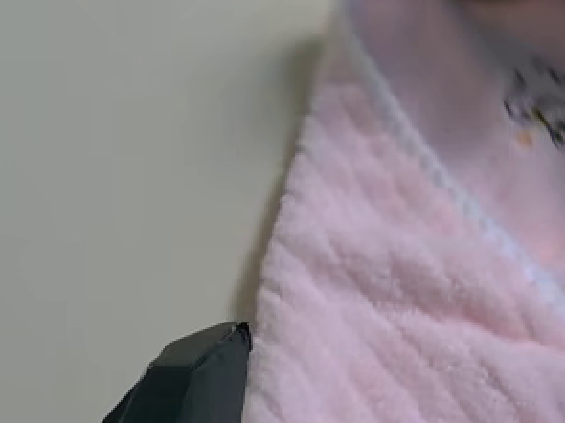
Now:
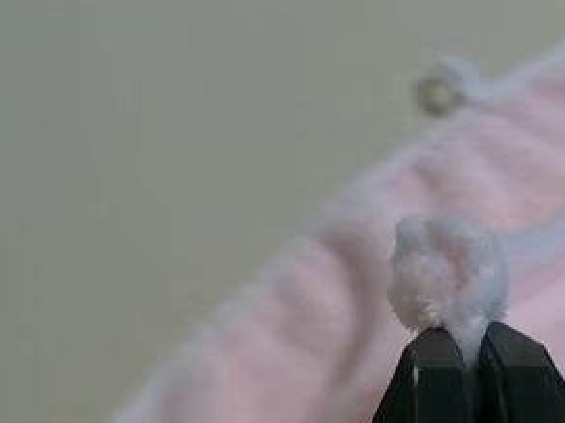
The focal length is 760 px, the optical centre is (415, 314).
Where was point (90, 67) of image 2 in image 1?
out of view
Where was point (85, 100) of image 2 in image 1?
out of view
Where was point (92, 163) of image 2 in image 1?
out of view
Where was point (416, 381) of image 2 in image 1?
on the gripper
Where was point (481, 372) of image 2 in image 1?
on the gripper
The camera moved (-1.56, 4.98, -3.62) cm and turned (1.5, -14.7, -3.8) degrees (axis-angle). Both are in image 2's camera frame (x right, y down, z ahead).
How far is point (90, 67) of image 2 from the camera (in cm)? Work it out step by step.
Same point in image 1: out of view, so can't triangulate
Estimated depth ≈ 33.5 cm
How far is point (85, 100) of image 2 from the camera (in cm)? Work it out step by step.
Same point in image 1: out of view, so can't triangulate
Estimated depth ≈ 32.2 cm
